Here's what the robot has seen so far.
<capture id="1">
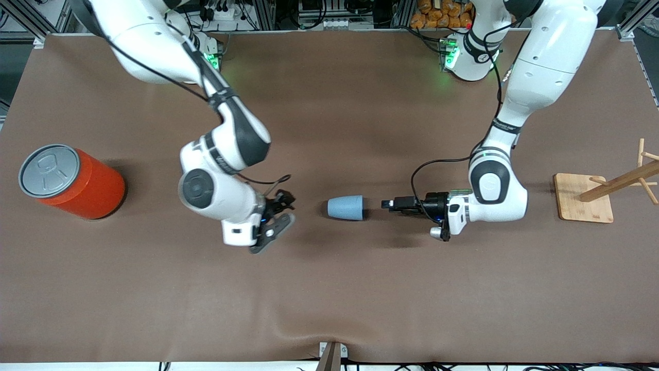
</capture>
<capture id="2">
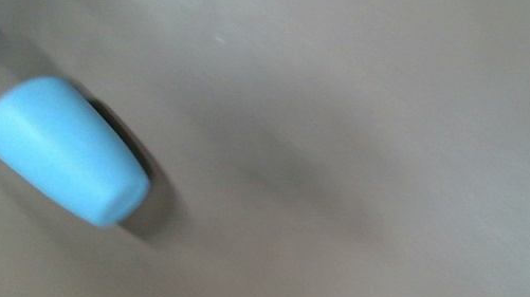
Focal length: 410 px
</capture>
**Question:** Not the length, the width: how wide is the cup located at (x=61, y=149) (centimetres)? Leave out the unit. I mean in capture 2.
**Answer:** 6.8

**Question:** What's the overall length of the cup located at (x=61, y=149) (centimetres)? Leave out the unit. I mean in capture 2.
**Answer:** 12.1

